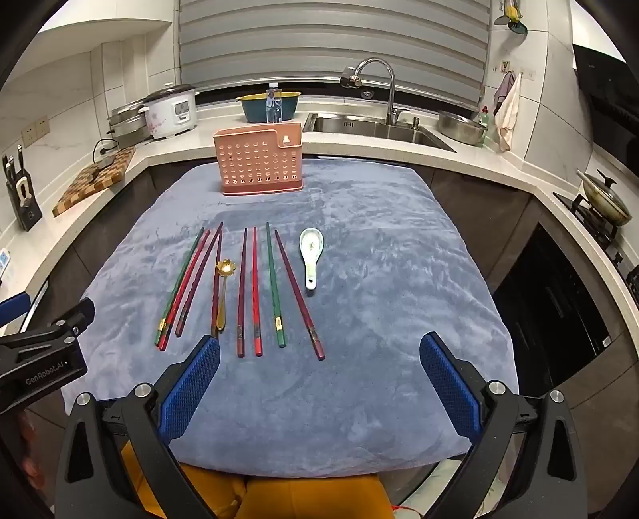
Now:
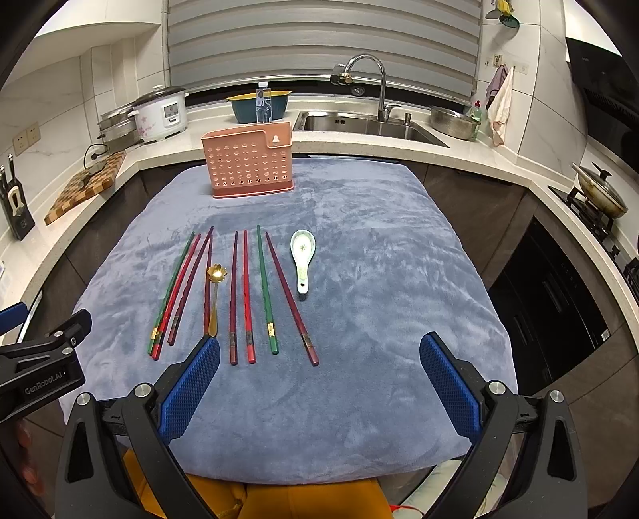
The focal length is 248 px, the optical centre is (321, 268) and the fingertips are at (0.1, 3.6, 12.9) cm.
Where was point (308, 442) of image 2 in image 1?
[312, 434]
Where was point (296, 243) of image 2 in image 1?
[304, 240]
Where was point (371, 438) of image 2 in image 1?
[374, 432]
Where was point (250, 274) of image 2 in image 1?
[258, 269]
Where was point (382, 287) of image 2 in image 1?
[388, 285]
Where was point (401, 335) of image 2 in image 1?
[406, 332]
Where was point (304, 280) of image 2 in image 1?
[312, 276]
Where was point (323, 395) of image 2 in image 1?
[328, 388]
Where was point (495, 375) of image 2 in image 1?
[496, 375]
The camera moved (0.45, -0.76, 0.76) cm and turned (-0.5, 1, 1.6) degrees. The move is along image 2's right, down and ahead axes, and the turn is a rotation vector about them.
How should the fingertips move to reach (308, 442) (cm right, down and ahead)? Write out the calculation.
Match in image 1: (312, 434)
Lens distortion: too large to triangulate
Depth ≈ 19.3 cm
Right of the camera ≈ -1.2 cm
Down from the camera ≈ 16.6 cm
From the fingertips = (right, down, depth) - fingertips = (-1.2, 16.6, 19.3) - (0.1, 3.6, 12.9) = (-1.3, 13.0, 6.4) cm
Between the fingers? no
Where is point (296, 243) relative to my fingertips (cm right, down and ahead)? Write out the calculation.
Match in image 1: (304, 240)
Lens distortion: small
Without the rotation = (304, 240) rotated by (0.5, -1, -1.6) degrees = (299, 238)
Parallax in y = 238 - 243 = -5 px, too small to triangulate
Depth ≈ 37.5 cm
Right of the camera = (x - centre x) · depth / focal length = (296 - 321) · 37.5 / 248 = -3.8 cm
Down from the camera = (y - centre y) · depth / focal length = (243 - 268) · 37.5 / 248 = -3.8 cm
From the fingertips = (right, down, depth) - fingertips = (-3.8, -3.8, 37.5) - (0.1, 3.6, 12.9) = (-3.9, -7.4, 24.6) cm
Between the fingers? no
